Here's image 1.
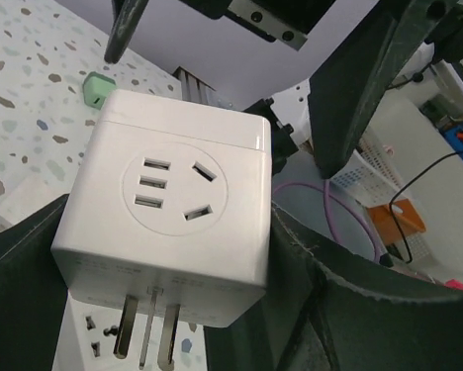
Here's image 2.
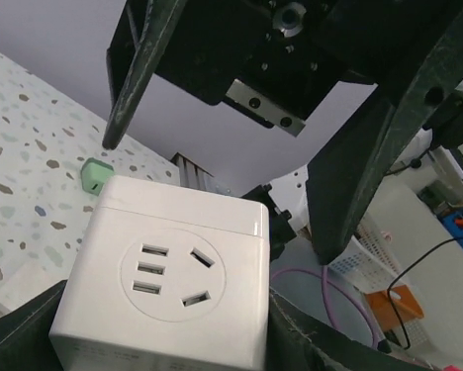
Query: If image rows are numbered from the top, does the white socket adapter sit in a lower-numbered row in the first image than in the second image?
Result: yes
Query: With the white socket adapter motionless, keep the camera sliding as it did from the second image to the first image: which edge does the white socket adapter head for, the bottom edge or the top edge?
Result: the top edge
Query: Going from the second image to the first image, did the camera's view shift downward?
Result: yes
